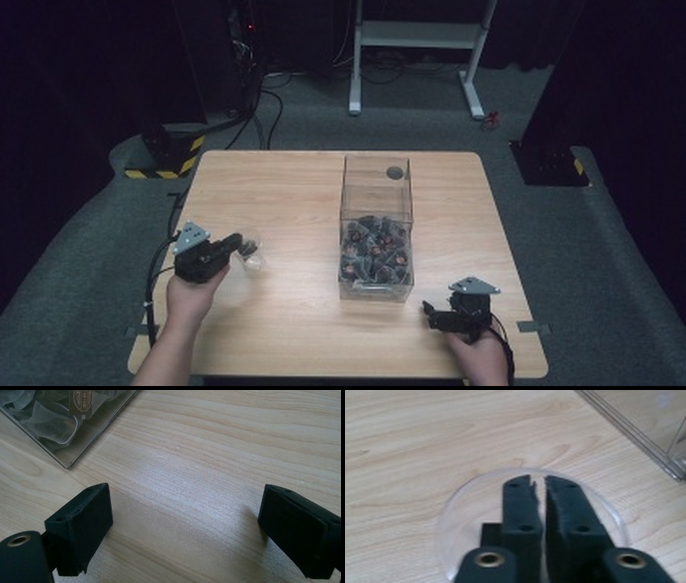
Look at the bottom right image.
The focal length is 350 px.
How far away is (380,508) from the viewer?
24.2 centimetres

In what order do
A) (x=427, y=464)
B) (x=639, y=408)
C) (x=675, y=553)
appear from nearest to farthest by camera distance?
(x=675, y=553)
(x=427, y=464)
(x=639, y=408)

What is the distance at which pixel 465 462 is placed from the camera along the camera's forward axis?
0.943 ft

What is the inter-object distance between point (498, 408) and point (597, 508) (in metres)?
0.152

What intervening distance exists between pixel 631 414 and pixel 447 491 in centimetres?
18.8

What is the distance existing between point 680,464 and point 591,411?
112mm

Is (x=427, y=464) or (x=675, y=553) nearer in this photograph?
(x=675, y=553)

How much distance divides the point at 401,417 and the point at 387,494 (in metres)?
0.100

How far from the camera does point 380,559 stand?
0.700ft

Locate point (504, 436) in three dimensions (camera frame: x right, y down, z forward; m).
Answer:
(-0.010, -0.045, 0.319)

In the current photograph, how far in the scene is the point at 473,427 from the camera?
32.4 cm

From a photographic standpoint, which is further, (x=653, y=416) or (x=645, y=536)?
(x=653, y=416)

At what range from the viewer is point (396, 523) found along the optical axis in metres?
0.235

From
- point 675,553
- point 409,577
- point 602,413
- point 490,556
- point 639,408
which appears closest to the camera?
point 490,556

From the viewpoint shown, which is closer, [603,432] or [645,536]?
[645,536]

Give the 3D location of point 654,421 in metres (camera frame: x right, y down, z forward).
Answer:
(0.122, -0.057, 0.307)

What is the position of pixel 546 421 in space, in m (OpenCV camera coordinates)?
(0.031, -0.065, 0.346)

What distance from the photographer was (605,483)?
0.949ft

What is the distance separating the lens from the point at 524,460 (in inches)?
11.71

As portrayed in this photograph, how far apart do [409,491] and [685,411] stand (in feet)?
0.735

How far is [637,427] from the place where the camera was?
32.7 centimetres

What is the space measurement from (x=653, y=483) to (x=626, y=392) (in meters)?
0.092

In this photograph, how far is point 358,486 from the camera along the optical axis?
0.254 metres
